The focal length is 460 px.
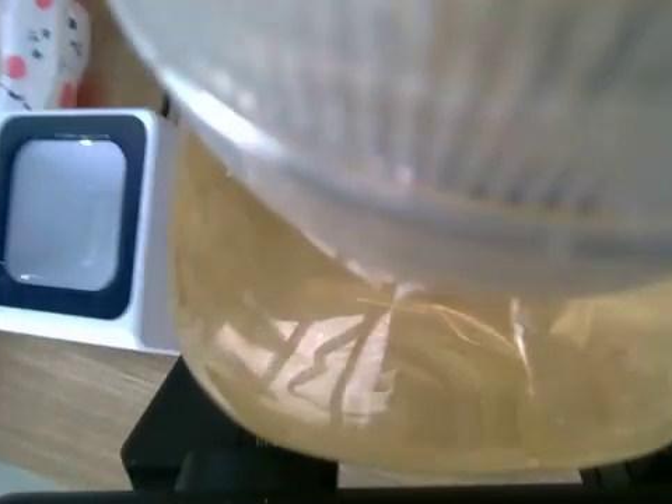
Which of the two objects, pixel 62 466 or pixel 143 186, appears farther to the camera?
pixel 62 466

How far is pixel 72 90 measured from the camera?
0.260m

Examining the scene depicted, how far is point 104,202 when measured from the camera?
0.696 feet

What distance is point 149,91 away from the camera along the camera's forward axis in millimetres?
283

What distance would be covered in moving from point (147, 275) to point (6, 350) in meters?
0.160

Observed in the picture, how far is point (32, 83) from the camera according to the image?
25.0 centimetres

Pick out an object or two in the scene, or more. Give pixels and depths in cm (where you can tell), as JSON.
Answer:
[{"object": "scanner", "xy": [67, 223], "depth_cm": 21.7}, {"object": "bottle", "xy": [482, 280]}]

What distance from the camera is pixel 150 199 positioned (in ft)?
0.641

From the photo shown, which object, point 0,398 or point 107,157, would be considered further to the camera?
point 0,398

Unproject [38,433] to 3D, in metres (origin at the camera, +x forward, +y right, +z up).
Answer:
(0.270, -0.167, -0.103)

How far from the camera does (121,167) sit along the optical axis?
21.0 centimetres

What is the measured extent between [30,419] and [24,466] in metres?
0.026

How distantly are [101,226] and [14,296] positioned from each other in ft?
0.164

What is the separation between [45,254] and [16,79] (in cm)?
9.9

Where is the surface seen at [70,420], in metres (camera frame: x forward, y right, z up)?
(0.266, -0.147, -0.094)

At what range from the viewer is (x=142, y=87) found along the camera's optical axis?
11.19 inches

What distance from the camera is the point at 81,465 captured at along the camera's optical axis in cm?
25.8
